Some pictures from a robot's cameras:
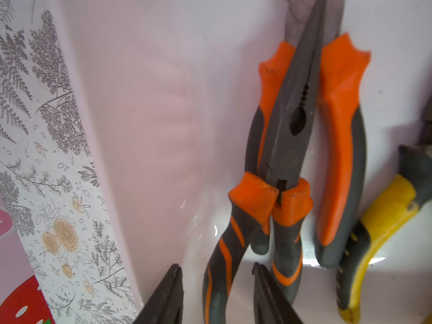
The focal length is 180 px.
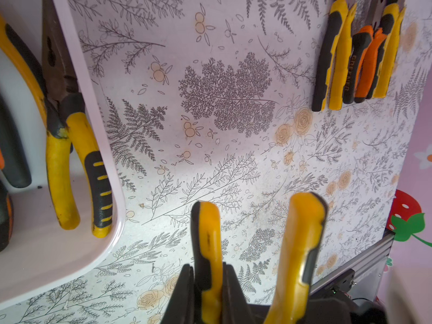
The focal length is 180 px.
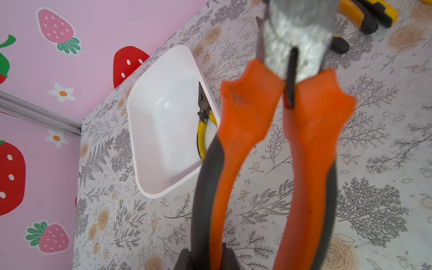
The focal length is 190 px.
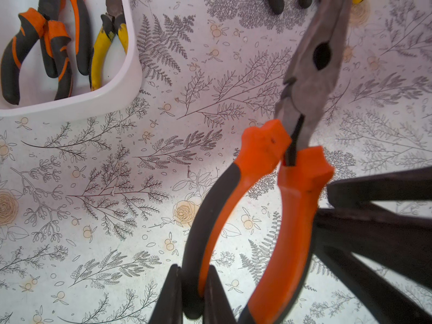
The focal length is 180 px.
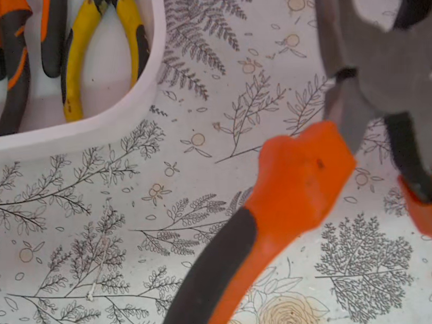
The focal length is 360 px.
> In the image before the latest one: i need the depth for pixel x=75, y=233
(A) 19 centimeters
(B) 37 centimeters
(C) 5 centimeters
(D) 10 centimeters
(A)
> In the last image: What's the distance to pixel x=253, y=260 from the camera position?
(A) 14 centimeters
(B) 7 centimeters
(B)
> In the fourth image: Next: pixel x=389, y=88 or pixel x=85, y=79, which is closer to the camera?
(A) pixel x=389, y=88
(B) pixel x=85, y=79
(B)
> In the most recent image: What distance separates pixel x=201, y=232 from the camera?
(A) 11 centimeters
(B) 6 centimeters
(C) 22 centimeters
(C)
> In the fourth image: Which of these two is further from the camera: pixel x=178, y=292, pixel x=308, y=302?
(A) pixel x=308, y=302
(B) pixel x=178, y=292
(A)
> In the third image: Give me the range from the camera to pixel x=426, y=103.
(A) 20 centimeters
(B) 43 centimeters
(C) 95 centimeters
(A)
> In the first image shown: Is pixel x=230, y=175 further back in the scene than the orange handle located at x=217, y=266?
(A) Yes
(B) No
(A)
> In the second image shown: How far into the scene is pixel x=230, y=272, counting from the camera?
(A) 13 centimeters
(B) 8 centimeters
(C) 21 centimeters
(B)
